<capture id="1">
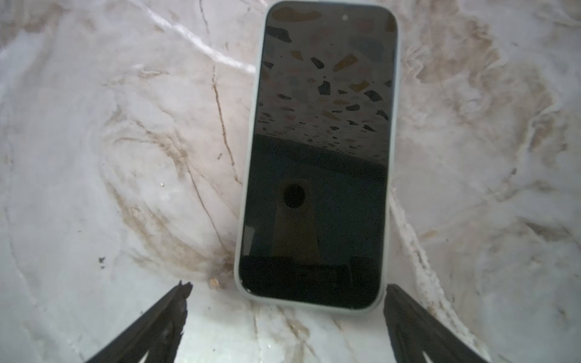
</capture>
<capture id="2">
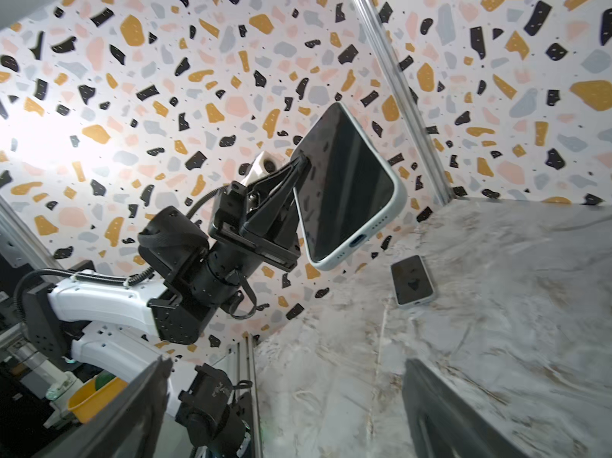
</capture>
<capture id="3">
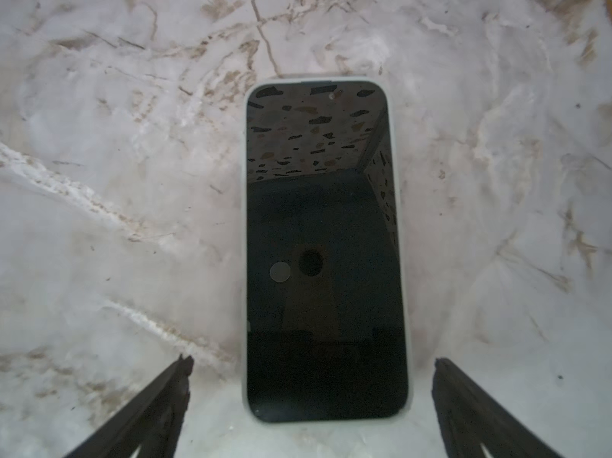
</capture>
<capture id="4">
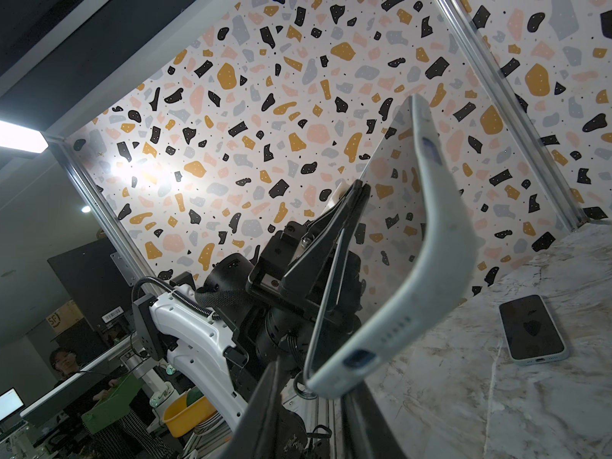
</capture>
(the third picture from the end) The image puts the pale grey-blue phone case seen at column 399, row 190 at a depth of 141 mm.
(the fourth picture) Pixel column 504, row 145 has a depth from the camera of 647 mm.
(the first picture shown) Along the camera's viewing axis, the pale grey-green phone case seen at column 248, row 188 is 103 mm out.
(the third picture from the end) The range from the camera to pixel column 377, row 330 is 525 mm.
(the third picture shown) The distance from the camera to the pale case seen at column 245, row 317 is 117 mm.
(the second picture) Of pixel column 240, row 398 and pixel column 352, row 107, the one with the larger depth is pixel column 352, row 107.
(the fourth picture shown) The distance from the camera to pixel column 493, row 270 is 672 mm.
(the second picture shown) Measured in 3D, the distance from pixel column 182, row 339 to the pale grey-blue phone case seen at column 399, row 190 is 318 mm.
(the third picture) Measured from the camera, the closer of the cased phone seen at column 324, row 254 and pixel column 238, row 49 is the cased phone seen at column 324, row 254.
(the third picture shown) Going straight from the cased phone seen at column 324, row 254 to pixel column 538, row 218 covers 112 mm.
